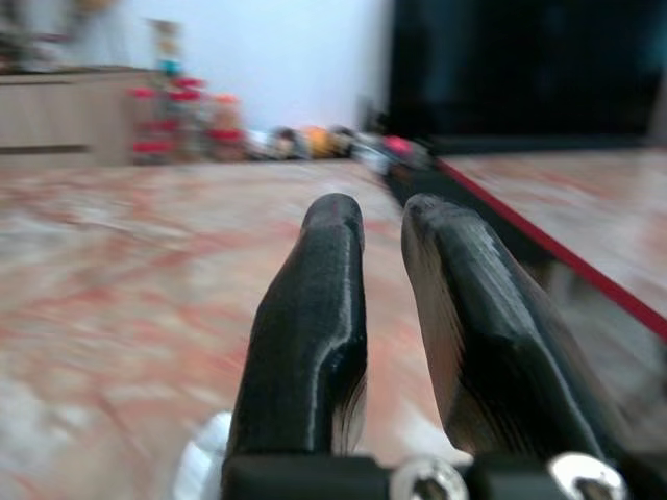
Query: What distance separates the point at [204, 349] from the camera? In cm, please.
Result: 28.4 cm
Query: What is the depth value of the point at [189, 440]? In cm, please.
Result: 21.3 cm
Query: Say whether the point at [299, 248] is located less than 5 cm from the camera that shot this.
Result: No
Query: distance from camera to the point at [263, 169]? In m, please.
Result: 0.839 m
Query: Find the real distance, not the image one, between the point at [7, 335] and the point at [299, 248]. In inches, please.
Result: 12.7 in
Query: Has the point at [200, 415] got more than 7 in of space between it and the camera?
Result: Yes
